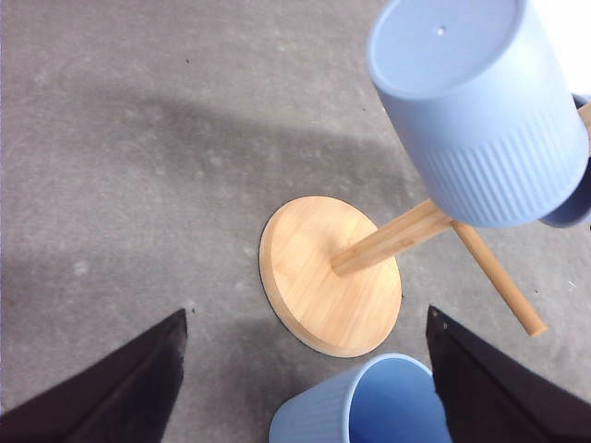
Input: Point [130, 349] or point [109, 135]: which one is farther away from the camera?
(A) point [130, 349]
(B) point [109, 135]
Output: B
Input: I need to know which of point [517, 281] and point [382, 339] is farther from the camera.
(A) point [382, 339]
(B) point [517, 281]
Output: B
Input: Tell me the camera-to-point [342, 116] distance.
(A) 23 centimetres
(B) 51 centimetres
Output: B
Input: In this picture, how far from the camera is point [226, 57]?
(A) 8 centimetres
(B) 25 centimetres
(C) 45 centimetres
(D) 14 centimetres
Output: C
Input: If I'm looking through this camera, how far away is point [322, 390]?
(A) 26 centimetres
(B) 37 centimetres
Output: A
